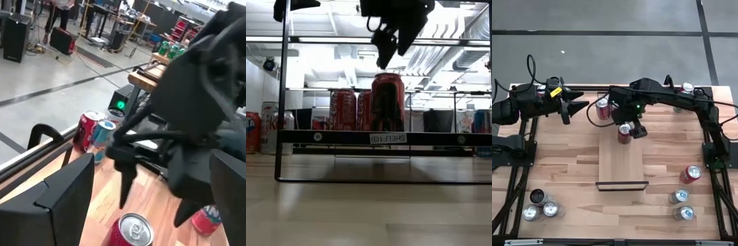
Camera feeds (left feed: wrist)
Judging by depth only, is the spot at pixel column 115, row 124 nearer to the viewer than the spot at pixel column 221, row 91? no
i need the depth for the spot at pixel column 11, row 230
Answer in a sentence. That's 0.04 m.
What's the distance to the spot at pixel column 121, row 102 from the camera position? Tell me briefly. About 2.39 m.
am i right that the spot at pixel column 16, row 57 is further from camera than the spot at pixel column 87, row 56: no
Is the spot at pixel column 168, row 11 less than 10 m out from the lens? yes
